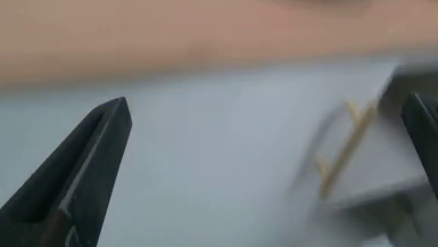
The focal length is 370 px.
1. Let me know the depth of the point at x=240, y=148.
12.8 inches
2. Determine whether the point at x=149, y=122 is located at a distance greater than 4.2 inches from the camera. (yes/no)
yes
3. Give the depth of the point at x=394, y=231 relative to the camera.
31.6 inches
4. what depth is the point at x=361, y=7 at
11.0 inches
